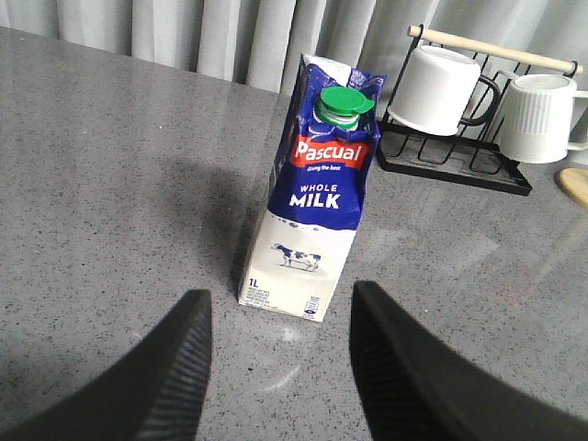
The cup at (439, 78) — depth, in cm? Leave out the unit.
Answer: 54.6
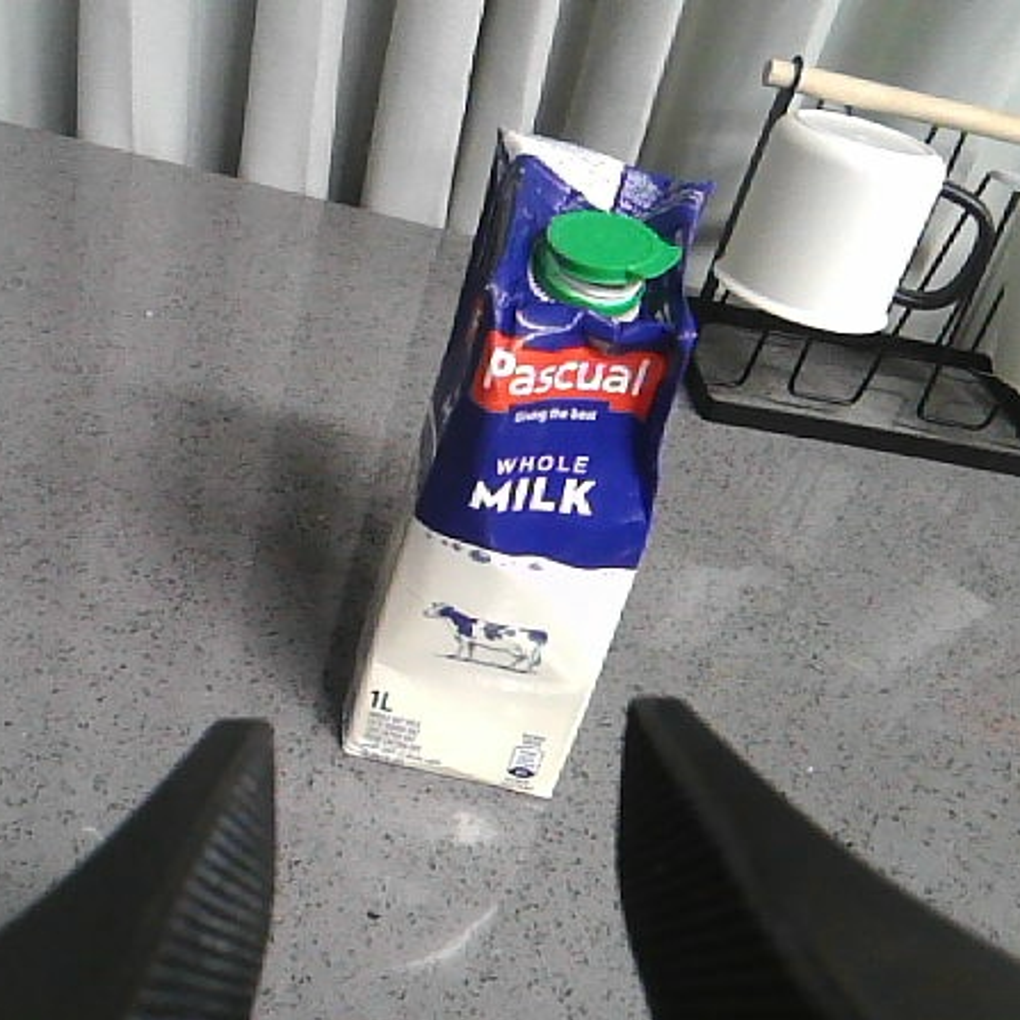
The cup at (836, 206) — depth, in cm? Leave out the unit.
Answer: 54.9
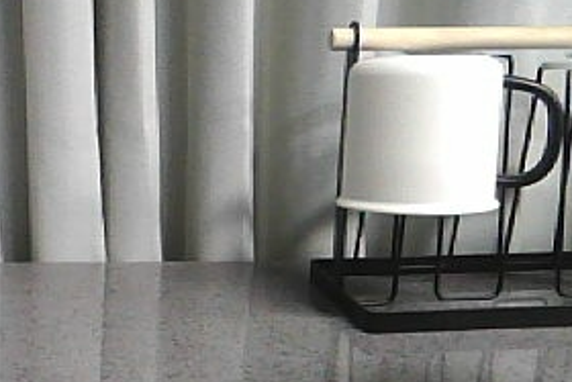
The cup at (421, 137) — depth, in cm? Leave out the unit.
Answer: 57.5
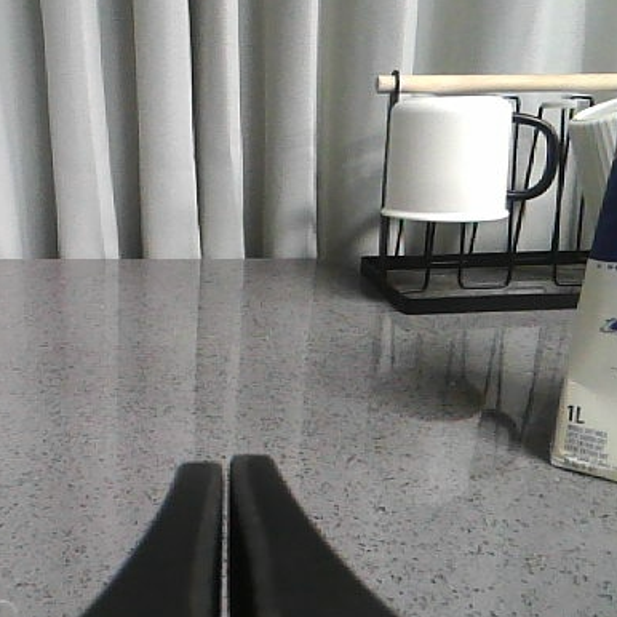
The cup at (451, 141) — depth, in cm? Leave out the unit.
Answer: 57.1
